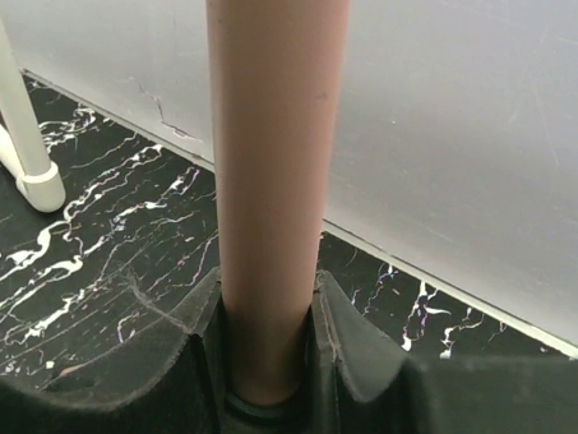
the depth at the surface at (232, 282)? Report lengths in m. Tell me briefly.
In this image, the depth of the surface at (232, 282) is roughly 0.108 meters.
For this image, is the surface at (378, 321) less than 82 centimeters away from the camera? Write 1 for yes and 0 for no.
1
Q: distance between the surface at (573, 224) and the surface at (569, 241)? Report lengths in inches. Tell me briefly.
As the crow flies, the surface at (573, 224) to the surface at (569, 241) is 0.7 inches.
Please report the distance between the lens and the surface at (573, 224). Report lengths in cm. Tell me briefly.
The surface at (573, 224) has a depth from the camera of 42.8 centimeters.
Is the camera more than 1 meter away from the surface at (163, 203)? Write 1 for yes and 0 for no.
0
